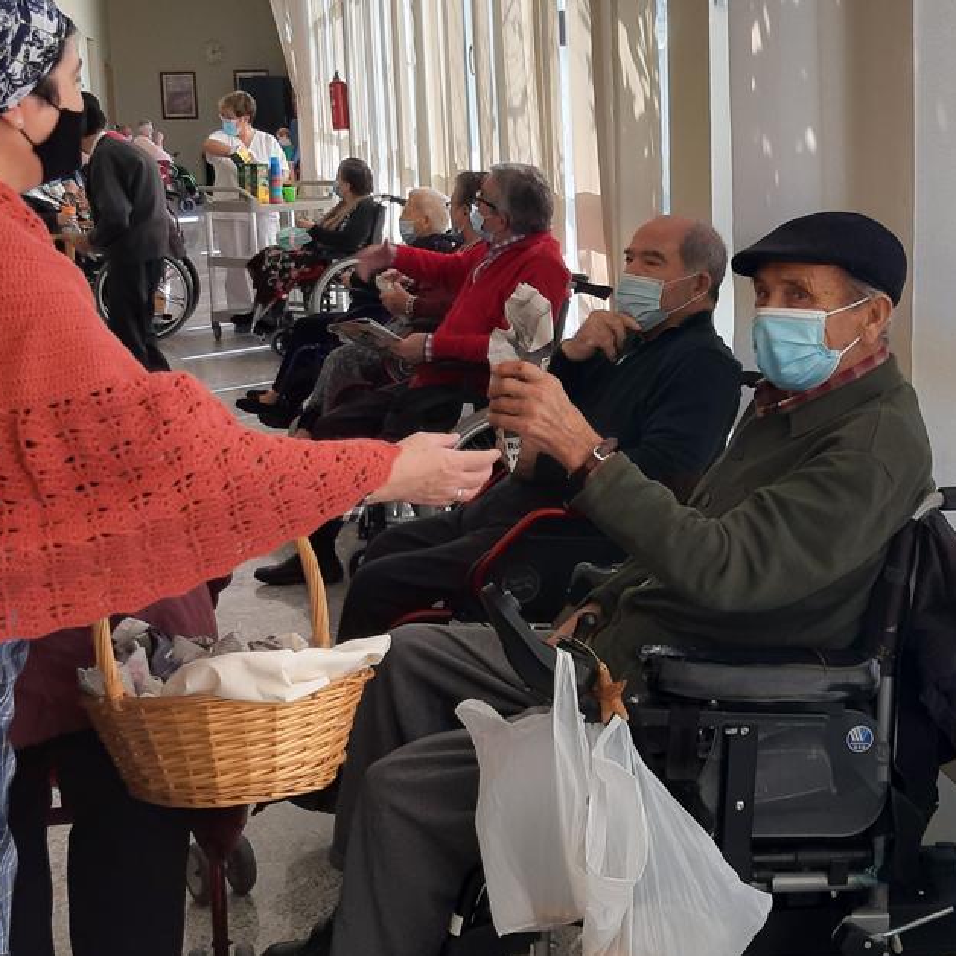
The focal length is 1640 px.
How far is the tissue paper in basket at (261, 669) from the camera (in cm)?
163.5
